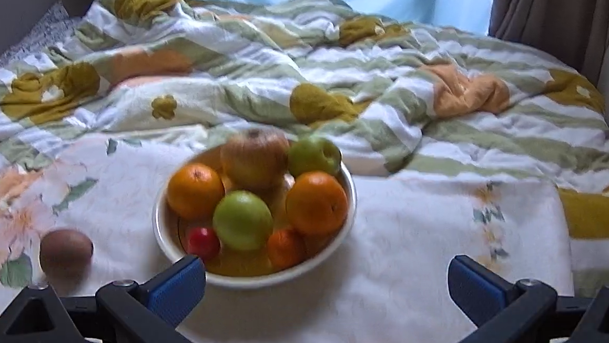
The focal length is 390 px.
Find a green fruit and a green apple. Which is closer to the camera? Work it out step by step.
Green fruit: pixel (243, 224), depth ≈ 32.8 cm
Green apple: pixel (313, 153), depth ≈ 37.1 cm
Depths: 32.8 < 37.1
Answer: green fruit
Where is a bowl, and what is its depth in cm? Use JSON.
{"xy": [164, 219], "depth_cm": 35.7}
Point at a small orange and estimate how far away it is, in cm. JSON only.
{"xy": [193, 193], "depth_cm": 35.4}
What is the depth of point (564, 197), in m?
0.56
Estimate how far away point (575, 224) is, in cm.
49.4
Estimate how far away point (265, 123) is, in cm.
84.4
